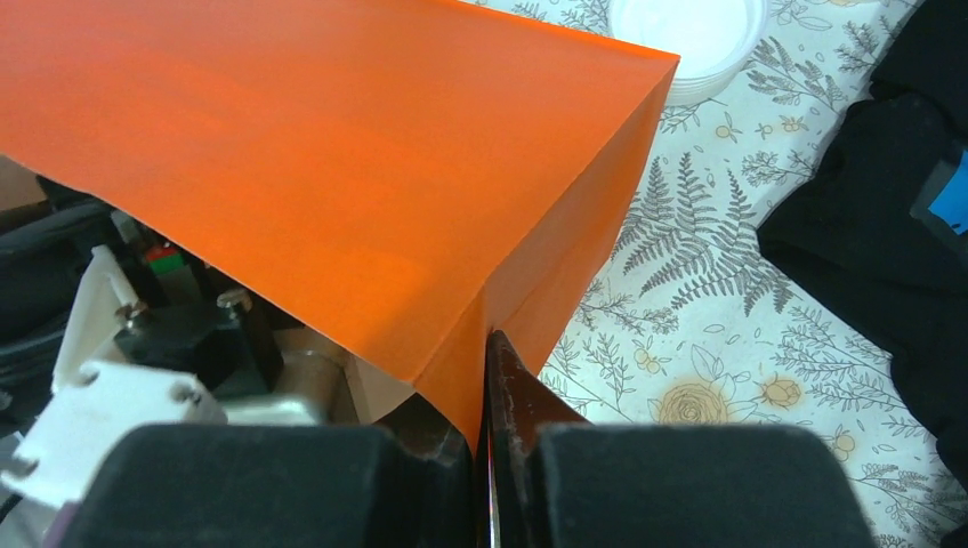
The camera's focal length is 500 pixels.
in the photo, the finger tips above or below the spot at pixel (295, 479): Above
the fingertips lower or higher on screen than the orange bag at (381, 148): Lower
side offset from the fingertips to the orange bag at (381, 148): Left: 1 inch
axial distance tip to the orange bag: 1 inch
